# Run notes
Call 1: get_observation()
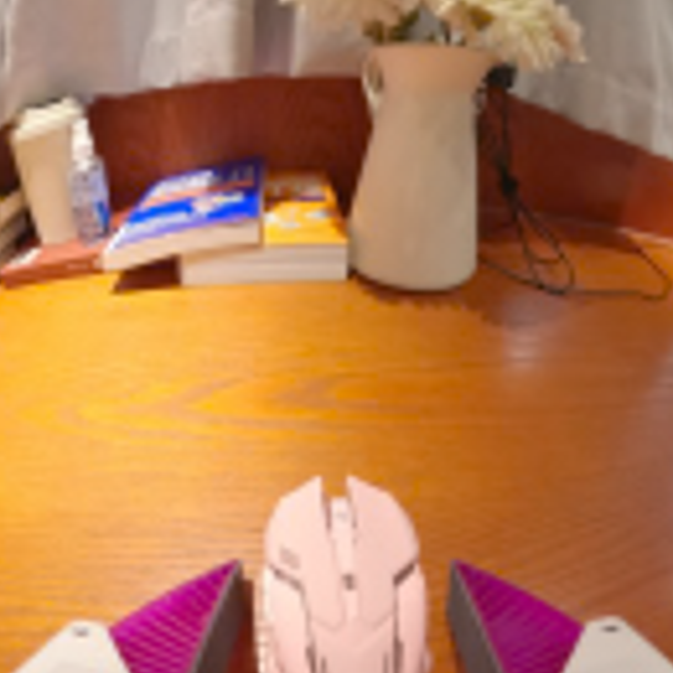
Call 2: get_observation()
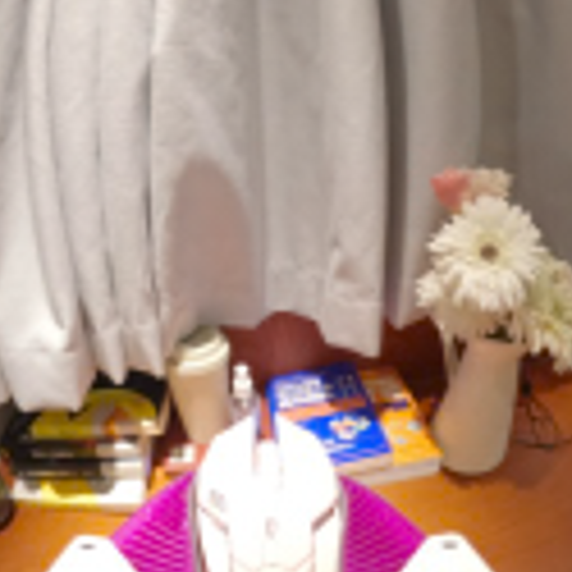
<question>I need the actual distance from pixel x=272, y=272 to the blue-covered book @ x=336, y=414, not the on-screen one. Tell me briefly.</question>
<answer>21.8cm or so.</answer>
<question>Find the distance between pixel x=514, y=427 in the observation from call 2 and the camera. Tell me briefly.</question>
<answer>Its depth is about 54.6cm.</answer>
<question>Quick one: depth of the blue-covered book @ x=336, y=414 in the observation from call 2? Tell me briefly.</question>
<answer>The depth is 53.8cm.</answer>
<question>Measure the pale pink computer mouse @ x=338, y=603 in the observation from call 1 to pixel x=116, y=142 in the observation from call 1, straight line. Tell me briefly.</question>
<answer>~56.1cm</answer>
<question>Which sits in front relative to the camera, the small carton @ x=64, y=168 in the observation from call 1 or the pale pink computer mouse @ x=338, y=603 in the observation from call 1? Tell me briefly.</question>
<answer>Should be the pale pink computer mouse.</answer>
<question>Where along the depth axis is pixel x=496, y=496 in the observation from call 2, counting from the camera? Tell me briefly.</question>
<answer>Estimated at 43.1cm.</answer>
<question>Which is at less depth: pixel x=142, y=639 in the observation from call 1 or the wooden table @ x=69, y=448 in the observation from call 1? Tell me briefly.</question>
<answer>Closer: pixel x=142, y=639 in the observation from call 1</answer>
